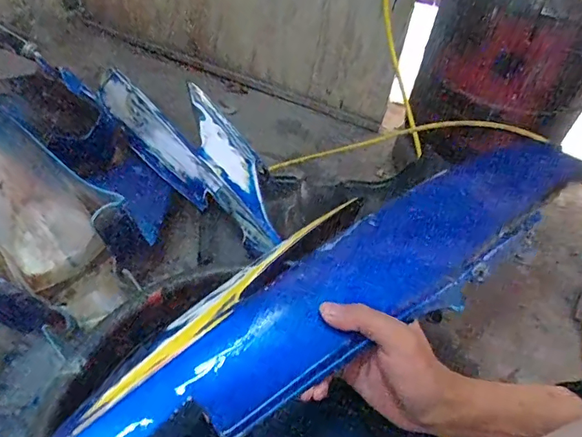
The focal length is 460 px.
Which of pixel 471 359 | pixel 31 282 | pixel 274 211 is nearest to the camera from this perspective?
pixel 31 282

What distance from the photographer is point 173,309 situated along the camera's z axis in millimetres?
452

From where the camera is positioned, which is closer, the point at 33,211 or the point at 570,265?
the point at 33,211

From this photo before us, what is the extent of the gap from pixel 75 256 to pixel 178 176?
209 millimetres

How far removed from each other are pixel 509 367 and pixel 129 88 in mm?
856

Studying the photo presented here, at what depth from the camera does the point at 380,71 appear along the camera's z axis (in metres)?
1.019

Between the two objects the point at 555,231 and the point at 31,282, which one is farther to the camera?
the point at 555,231

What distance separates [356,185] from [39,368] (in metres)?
0.596

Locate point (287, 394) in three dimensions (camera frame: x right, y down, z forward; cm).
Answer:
(-0.3, 12.4, 32.8)

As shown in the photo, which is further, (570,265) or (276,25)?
(276,25)

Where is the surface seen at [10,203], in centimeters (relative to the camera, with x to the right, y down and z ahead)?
(-41.3, -2.1, 67.0)

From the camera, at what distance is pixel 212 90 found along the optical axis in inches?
48.15

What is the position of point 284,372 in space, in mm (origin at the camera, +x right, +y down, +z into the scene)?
(-5, 110, 334)

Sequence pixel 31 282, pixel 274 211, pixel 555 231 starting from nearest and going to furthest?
pixel 31 282 → pixel 274 211 → pixel 555 231

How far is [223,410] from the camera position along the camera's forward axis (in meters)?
0.320

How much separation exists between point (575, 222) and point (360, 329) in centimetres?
84.9

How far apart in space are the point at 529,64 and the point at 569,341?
447mm

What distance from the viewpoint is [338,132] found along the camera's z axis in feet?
3.762

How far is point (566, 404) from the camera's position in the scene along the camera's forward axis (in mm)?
346

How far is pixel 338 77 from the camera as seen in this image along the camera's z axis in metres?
1.064

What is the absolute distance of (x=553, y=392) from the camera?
0.356 m

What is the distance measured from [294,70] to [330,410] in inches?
35.54

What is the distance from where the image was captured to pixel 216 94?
3.996 feet
